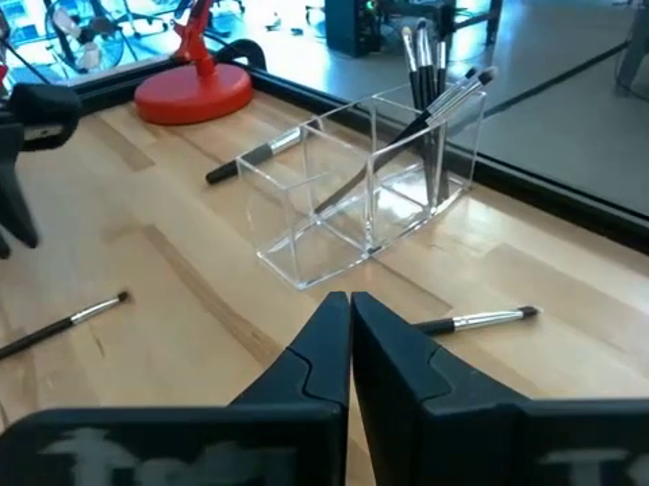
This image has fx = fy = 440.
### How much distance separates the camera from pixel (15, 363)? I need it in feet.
0.8 feet

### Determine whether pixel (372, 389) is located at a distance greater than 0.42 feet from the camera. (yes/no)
no

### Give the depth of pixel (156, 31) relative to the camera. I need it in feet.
12.2 feet

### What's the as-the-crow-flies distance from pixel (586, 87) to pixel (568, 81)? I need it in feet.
0.4 feet

